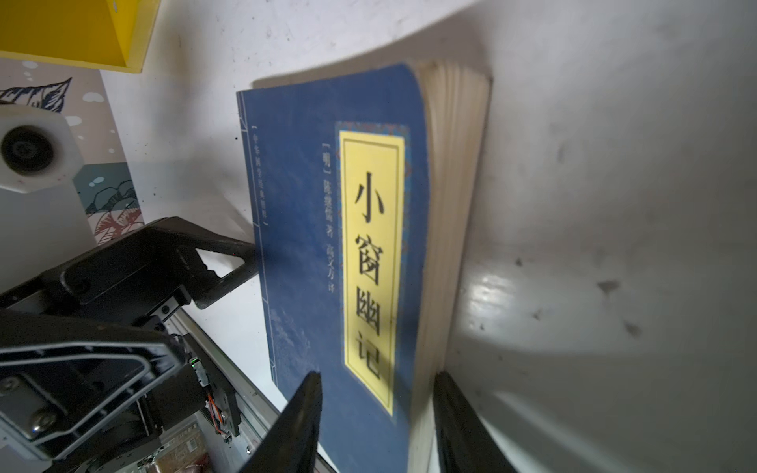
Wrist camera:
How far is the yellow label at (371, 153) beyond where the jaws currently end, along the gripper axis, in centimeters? Close to 1.6 cm.
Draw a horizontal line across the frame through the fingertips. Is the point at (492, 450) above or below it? In the frame, the point at (492, 450) is below the fingertips.
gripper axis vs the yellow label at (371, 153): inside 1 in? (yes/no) no
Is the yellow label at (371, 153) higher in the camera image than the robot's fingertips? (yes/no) Yes.
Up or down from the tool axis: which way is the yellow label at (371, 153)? It's up in the gripper's frame.
